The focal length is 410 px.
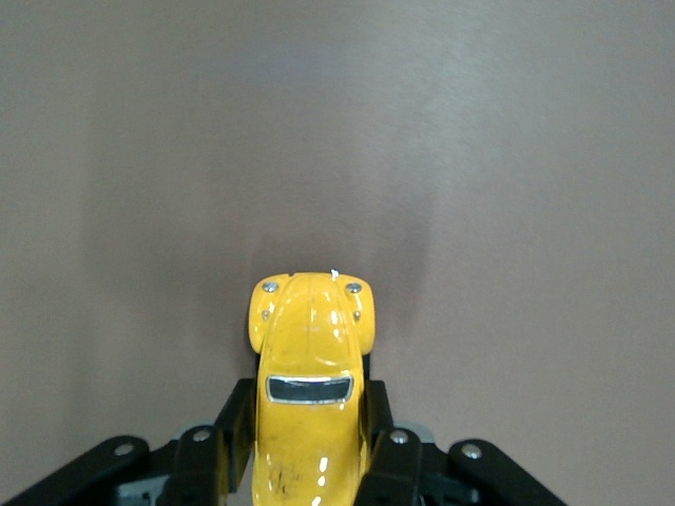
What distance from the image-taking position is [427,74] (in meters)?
0.156

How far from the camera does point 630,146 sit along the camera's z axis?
0.160 metres

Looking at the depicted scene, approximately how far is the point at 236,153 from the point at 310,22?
0.057m

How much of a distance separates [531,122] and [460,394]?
0.111m

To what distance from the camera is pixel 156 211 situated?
156 millimetres

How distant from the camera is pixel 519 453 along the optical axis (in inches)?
6.55

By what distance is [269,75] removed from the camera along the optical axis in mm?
154

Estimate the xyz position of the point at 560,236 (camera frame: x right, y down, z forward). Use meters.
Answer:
(0.088, -0.007, 0.161)

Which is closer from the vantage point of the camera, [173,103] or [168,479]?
[168,479]

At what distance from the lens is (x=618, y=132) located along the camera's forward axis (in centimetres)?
15.9

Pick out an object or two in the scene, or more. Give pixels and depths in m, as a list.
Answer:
- car (308, 357): 0.131 m

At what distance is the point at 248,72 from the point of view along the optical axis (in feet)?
0.504

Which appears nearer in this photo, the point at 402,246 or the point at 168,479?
the point at 168,479

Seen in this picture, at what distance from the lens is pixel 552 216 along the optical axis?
0.161 meters

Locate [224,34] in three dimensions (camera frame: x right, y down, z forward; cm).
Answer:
(-4.4, -8.3, 15.3)

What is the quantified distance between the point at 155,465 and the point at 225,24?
0.493 feet

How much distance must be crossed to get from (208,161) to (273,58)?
1.82 inches
